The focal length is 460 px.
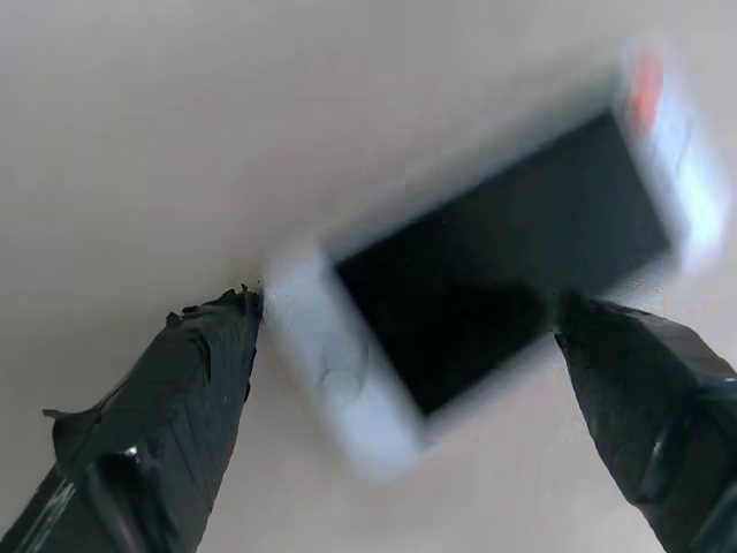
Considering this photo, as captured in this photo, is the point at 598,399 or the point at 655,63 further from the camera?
the point at 655,63

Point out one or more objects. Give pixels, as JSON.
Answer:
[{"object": "white smartphone", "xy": [495, 271]}]

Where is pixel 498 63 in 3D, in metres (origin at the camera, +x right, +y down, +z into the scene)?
(0.032, -0.051, 0.107)

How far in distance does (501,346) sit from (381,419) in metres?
0.031

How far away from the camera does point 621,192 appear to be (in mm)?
110

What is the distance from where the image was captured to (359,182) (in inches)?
3.97

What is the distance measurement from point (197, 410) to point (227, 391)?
13 mm

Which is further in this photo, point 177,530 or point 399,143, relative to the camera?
point 399,143

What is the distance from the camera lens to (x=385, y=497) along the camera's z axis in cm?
10.2

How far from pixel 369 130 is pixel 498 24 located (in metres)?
0.041

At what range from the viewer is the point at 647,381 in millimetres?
69

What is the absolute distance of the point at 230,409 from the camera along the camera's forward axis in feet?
0.264

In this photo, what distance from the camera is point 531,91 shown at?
0.108 m

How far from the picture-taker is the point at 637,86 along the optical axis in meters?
0.111

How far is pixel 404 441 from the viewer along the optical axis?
9.9 cm

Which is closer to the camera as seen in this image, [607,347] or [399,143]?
[607,347]

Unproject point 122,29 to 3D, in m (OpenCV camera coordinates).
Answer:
(-0.049, -0.051, 0.092)

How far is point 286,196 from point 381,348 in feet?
0.126
